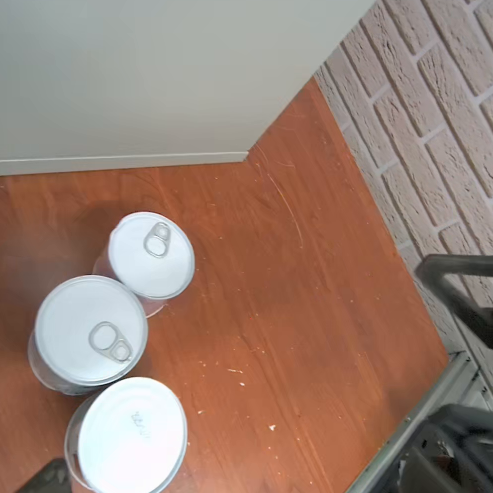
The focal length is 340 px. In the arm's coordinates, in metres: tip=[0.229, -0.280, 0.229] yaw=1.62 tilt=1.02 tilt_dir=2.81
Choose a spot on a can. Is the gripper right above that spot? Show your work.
Can: pixel (88, 337)
Spot straight below the gripper: (104, 462)
Gap right in the image ≈ -0.022 m
Gap up in the image ≈ 0.074 m
Image right, in the arm's axes = (cos(yaw), sin(yaw)) = (cos(1.62), sin(1.62)) = (-0.049, 0.999)
Image up, in the arm's axes = (-sin(yaw), cos(yaw)) = (-0.999, -0.049)
Move = gap right × image right + gap up × image up = -0.022 × (-0.049, 0.999) + 0.074 × (-0.999, -0.049) = (-0.073, -0.026) m
Target = tip + move = (0.229, -0.280) + (-0.073, -0.026) = (0.156, -0.306) m
Distance to move = √((-0.073)² + (-0.026)²) = 0.077 m
Lined up (within 0.02 m)? 0.077 ≥ 0.02, so no
